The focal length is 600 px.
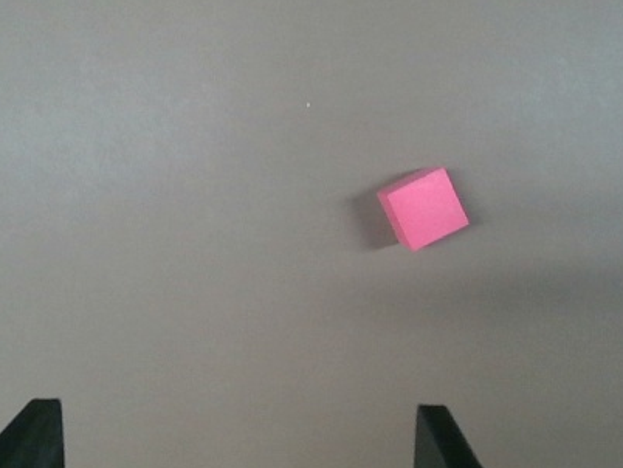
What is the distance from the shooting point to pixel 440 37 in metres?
0.606

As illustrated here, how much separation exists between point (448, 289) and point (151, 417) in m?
0.344

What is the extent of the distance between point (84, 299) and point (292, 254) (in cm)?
22.3

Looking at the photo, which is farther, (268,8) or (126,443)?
(126,443)

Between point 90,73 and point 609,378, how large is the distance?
2.066 feet

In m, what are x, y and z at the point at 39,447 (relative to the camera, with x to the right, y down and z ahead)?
(-0.062, 0.049, 0.135)

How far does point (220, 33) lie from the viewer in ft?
1.951

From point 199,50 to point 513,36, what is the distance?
0.318m

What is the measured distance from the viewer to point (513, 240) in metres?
0.635

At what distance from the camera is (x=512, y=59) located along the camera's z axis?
0.612 m

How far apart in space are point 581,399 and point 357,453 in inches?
9.68

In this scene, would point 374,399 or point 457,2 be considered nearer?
point 457,2

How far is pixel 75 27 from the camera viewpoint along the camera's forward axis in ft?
1.925

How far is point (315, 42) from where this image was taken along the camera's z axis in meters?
0.601

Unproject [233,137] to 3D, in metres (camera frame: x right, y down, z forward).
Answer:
(-0.080, -0.099, 0.608)

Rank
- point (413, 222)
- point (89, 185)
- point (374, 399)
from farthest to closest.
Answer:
point (374, 399), point (89, 185), point (413, 222)

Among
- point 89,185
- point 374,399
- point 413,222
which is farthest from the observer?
point 374,399

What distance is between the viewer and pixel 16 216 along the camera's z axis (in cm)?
60.7

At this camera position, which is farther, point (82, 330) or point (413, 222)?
point (82, 330)

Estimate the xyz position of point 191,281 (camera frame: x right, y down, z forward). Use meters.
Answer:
(-0.126, 0.049, 0.624)

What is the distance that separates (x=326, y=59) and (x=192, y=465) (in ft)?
1.480

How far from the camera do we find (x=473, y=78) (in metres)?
0.613

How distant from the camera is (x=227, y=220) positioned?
61.8 centimetres
